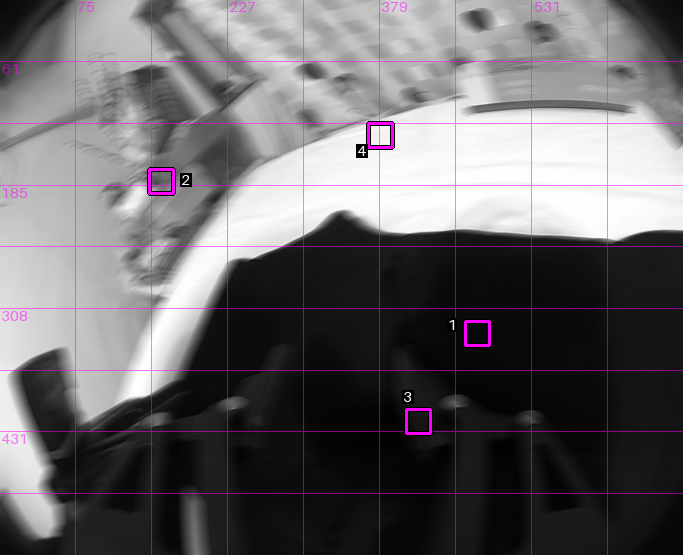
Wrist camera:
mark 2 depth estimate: 61.4 cm
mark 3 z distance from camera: 7.4 cm
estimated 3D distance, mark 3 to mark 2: 85.9 cm
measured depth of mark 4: 31.5 cm
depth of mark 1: 10.1 cm
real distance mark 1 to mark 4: 31.2 cm
